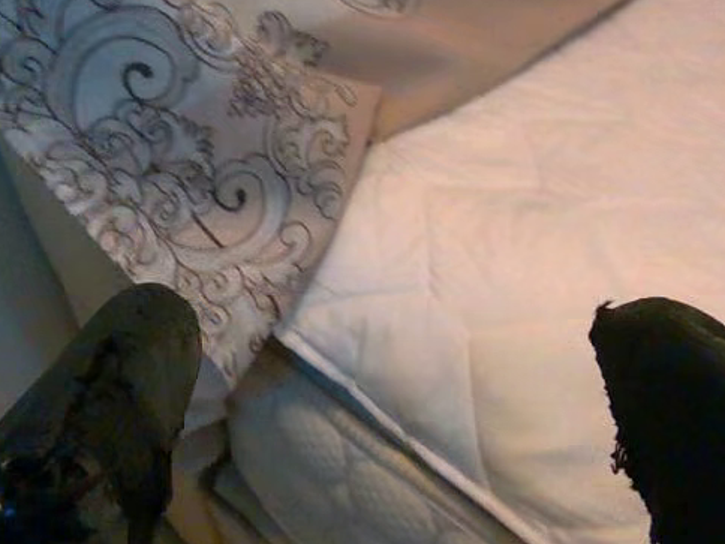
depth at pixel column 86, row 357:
3 inches
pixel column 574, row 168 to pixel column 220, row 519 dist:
17 inches
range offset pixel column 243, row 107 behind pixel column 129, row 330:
9 inches
